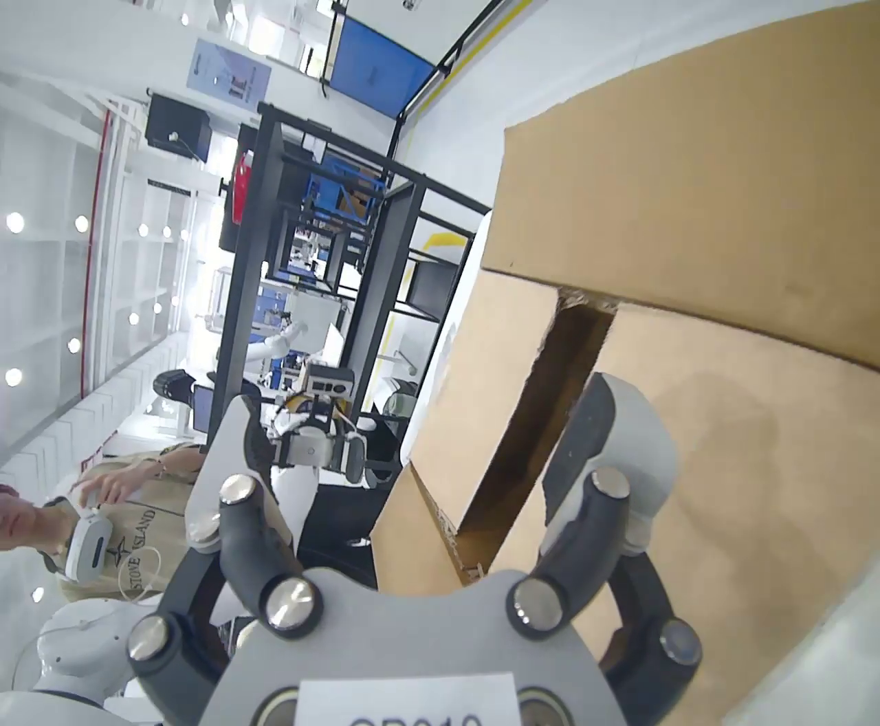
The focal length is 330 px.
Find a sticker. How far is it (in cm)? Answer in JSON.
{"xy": [456, 699], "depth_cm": 4.8}
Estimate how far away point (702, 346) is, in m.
0.137
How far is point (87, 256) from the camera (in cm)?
359.7
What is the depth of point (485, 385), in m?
0.280
